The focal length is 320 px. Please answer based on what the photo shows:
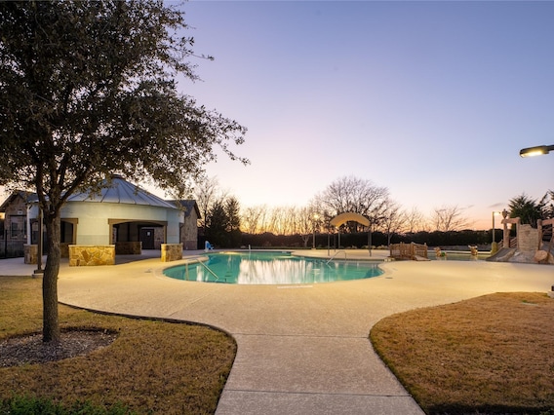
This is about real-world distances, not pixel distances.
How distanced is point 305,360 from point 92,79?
434cm

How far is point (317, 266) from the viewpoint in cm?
1870

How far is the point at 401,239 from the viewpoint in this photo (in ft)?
117

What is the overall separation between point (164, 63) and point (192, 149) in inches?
58.5

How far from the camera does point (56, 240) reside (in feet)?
16.7

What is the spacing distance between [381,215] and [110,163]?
4007 centimetres

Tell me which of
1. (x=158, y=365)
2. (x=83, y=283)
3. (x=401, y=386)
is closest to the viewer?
(x=401, y=386)

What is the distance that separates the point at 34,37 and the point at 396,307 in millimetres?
7382

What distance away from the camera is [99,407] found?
112 inches

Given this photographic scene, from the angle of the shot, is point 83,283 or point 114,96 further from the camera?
point 83,283

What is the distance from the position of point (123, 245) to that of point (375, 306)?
21.2m

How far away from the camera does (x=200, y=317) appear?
19.9 ft

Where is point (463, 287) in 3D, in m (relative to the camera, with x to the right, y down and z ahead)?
(5.60, 2.41, 9.42)

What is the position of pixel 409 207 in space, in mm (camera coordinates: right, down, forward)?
(18389, -63, 43933)

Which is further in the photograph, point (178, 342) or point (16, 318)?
point (16, 318)

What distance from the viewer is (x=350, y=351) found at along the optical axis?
13.9 ft

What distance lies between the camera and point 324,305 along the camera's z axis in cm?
700

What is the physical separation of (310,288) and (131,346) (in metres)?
5.51

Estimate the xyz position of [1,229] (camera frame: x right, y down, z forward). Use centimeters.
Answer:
(-2625, 210, 3167)

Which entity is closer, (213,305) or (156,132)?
(156,132)

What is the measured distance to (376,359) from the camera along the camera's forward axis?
3923 mm

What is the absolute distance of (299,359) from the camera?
394 centimetres

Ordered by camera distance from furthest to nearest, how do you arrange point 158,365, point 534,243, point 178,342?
point 534,243, point 178,342, point 158,365
